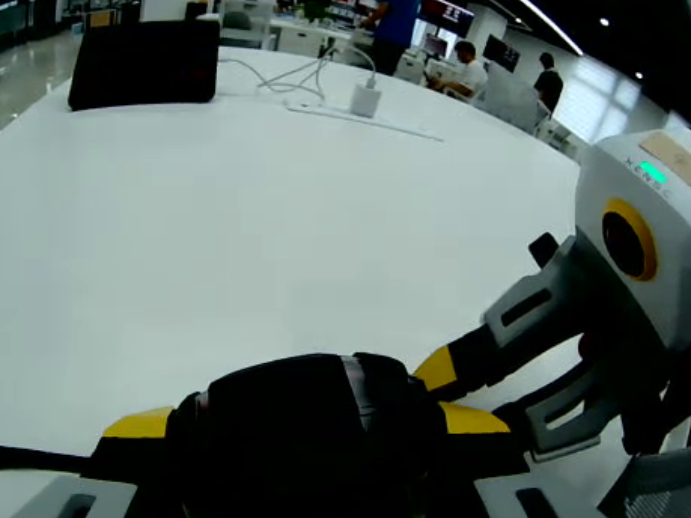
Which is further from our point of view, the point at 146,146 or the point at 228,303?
the point at 146,146

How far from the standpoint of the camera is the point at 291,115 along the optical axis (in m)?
0.43

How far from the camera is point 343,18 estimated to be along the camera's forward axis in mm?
4110

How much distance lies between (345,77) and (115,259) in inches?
30.99

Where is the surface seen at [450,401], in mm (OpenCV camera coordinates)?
(55, 73, 147)

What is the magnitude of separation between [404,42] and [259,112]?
2916mm

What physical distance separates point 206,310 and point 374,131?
0.40m

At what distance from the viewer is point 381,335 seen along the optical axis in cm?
19.7

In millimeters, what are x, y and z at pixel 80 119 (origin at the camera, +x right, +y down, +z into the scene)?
(-339, -182, 281)

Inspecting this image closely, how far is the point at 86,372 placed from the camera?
0.12m

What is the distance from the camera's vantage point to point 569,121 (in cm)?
419.4

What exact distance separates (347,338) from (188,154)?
23.7 centimetres

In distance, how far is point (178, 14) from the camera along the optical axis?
147.32 inches

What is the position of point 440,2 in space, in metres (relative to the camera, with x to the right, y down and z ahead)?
(1.299, -3.259, 3.009)

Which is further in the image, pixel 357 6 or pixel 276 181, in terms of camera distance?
pixel 357 6

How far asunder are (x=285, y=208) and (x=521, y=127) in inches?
63.94

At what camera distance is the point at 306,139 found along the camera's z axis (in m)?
0.38

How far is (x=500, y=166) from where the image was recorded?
0.58m

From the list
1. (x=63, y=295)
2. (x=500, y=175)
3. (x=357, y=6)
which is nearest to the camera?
(x=63, y=295)

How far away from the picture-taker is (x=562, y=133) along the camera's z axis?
3987mm

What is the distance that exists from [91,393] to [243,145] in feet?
0.94

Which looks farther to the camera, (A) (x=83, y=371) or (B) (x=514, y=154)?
(B) (x=514, y=154)

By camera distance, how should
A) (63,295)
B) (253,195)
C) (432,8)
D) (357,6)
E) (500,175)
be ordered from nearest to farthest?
(63,295), (253,195), (500,175), (432,8), (357,6)
